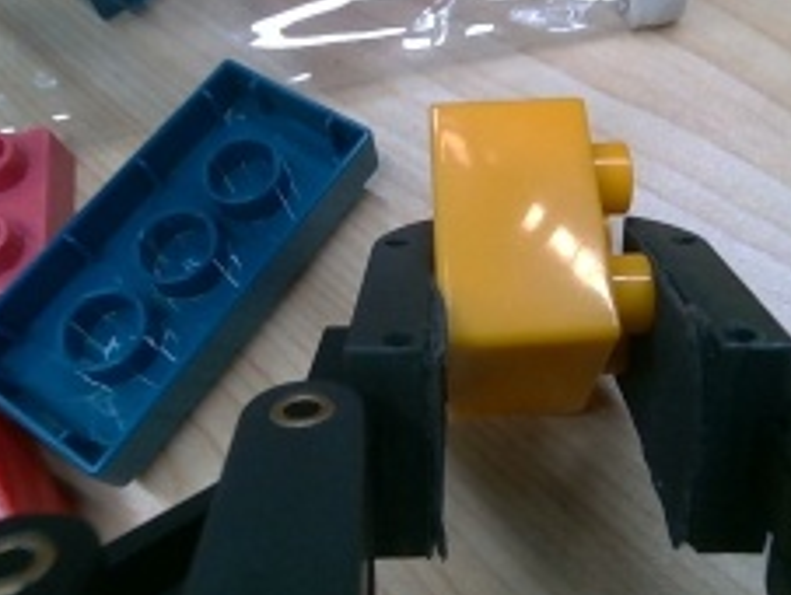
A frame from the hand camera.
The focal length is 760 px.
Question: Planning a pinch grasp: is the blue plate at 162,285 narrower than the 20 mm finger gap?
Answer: No

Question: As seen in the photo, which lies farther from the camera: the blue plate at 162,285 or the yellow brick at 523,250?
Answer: The blue plate

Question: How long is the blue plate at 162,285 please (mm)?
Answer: 63 mm

